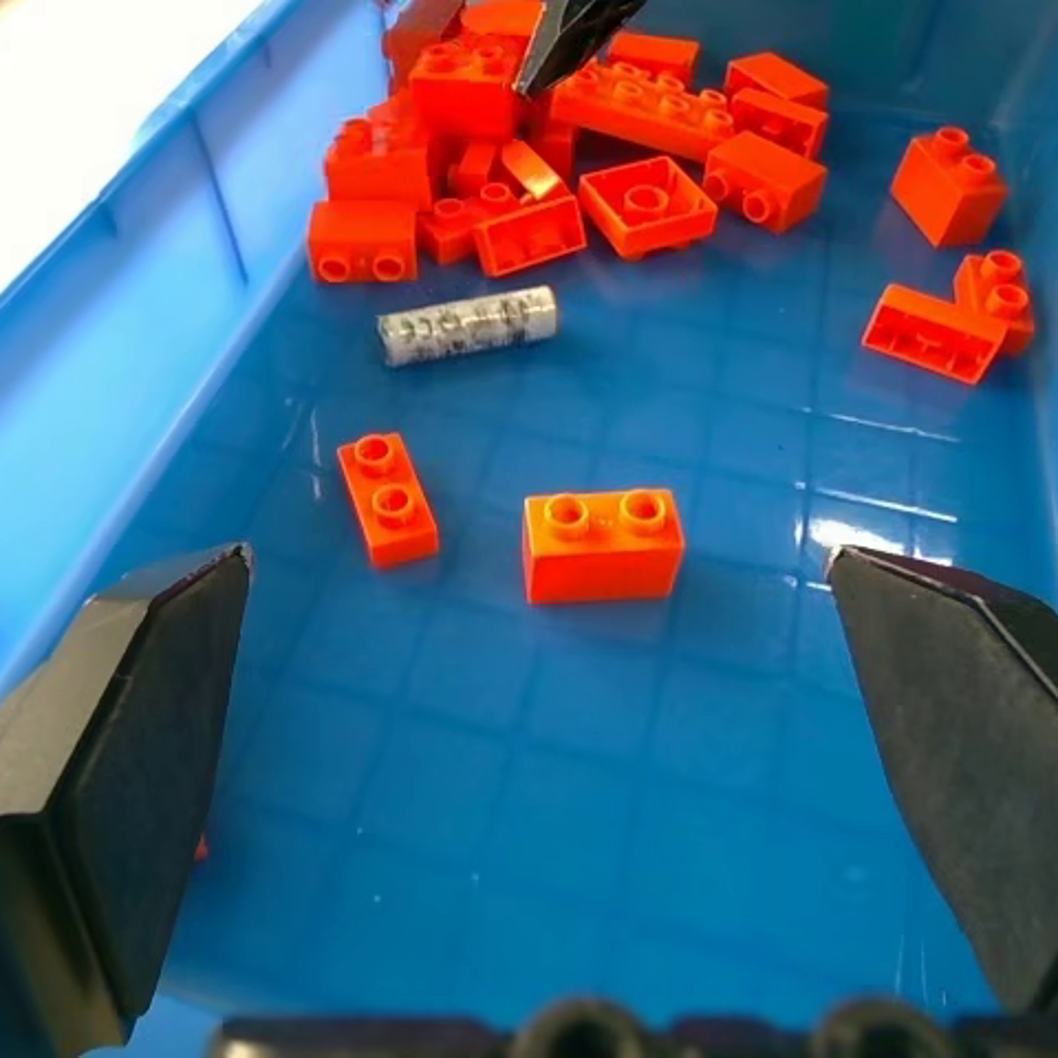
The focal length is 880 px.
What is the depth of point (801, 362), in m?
0.227
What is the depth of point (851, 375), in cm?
22.4
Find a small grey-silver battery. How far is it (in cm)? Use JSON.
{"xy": [457, 329], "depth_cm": 22.3}
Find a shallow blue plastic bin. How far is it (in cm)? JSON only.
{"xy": [492, 805], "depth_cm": 15.9}
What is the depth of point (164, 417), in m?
0.207
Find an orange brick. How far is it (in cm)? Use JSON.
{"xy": [594, 545], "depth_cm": 17.3}
